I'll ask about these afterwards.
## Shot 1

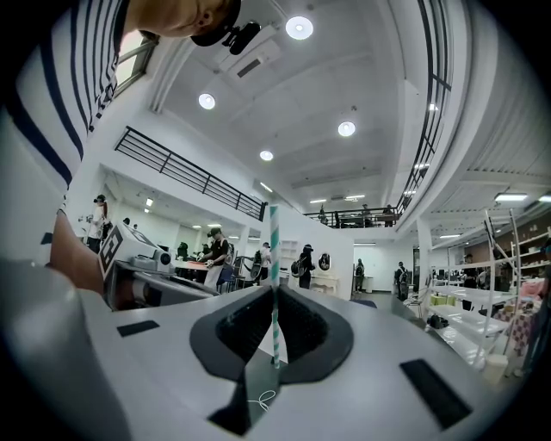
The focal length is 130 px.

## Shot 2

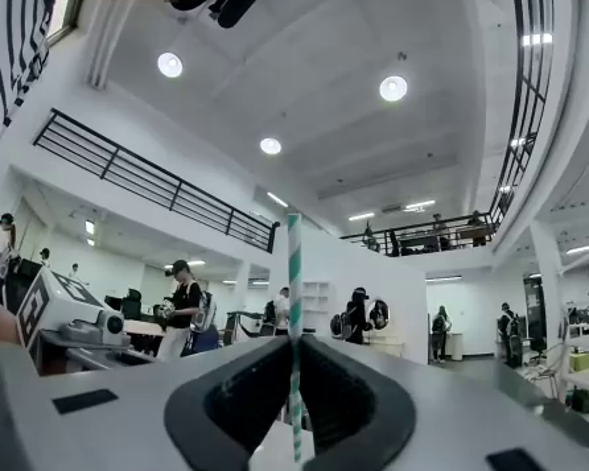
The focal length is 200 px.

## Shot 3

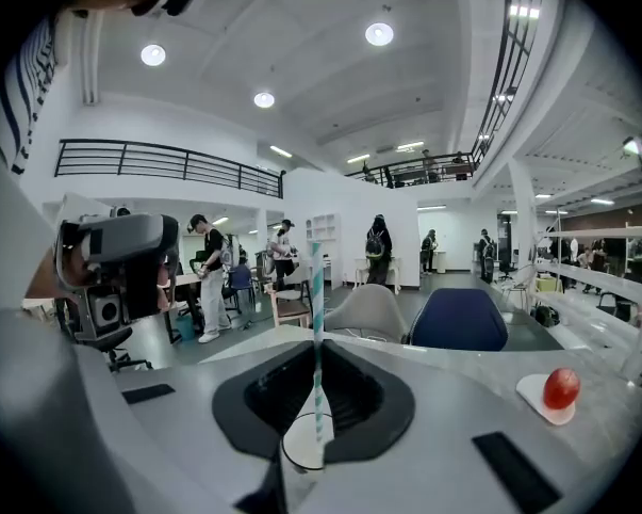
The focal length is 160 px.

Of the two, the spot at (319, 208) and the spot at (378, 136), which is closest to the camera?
Of the spot at (378, 136) and the spot at (319, 208), the one nearer the lens is the spot at (319, 208).

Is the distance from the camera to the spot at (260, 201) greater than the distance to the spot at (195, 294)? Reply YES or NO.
YES.

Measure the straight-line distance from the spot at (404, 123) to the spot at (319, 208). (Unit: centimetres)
A string stretched from the spot at (404, 123) to the spot at (319, 208) would measure 509 centimeters.

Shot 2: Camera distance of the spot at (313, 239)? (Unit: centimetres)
The spot at (313, 239) lies at roughly 484 centimeters from the camera.

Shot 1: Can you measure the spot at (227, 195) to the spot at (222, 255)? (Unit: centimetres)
The distance separating the spot at (227, 195) and the spot at (222, 255) is roughly 315 centimeters.

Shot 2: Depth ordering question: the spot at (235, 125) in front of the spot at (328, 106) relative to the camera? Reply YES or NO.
NO.

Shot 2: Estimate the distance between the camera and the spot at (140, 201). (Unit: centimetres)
Measured from the camera, the spot at (140, 201) is 327 centimeters away.

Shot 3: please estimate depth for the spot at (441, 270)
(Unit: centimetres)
The spot at (441, 270) lies at roughly 459 centimeters from the camera.

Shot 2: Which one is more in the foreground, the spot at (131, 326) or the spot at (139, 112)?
Between the spot at (131, 326) and the spot at (139, 112), the one more in the foreground is the spot at (131, 326).

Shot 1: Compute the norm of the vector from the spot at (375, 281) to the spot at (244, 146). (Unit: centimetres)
The real-world distance between the spot at (375, 281) and the spot at (244, 146) is approximately 856 centimeters.

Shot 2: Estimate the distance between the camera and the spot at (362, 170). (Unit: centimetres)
The spot at (362, 170) lies at roughly 650 centimeters from the camera.

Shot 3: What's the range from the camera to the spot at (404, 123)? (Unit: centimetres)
The spot at (404, 123) lies at roughly 479 centimeters from the camera.

